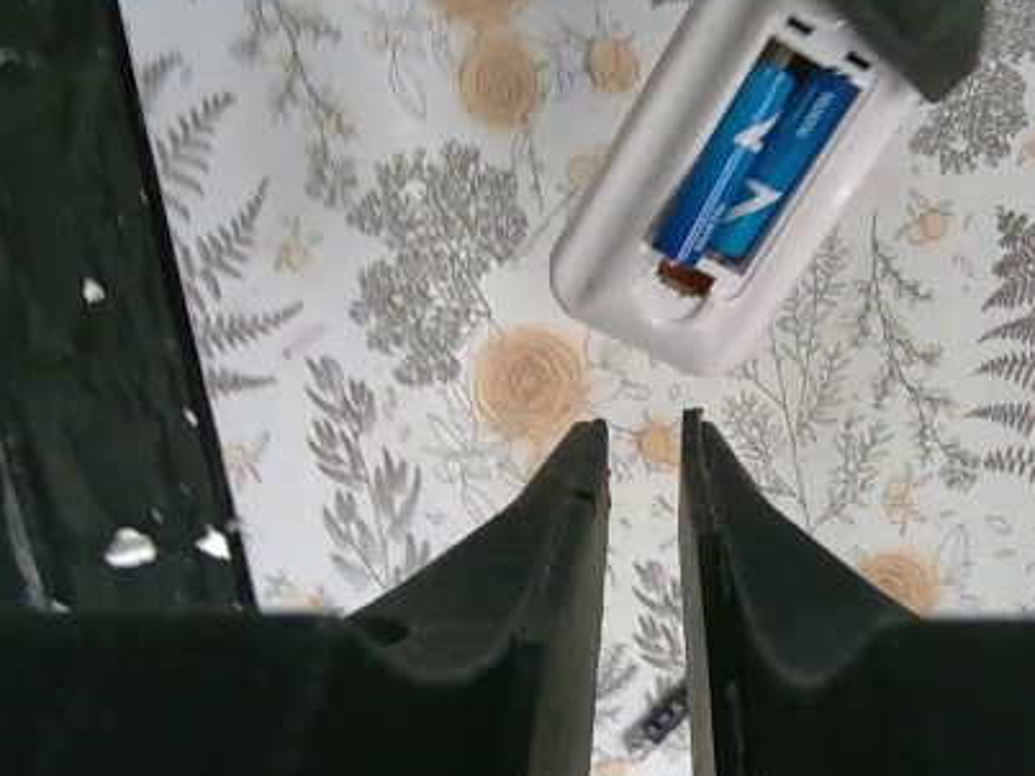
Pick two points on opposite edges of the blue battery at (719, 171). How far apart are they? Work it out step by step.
Physical span ≈ 4.6 cm
Edges: (672, 257), (787, 51)
Span in pixels = √((787 - 672)² + (257 - 51)²) = 236 px
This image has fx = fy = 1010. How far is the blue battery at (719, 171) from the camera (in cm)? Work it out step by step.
Distance from the camera = focal length × physical span / span in pixels = 1010 × 4.6 / 236 = 19.7 cm
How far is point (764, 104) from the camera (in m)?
0.198
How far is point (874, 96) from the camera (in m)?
0.196
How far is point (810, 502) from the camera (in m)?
0.394
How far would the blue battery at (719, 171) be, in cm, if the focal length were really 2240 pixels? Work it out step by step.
Distance from the camera = focal length × physical span / span in pixels = 2240 × 4.6 / 236 = 43.7 cm
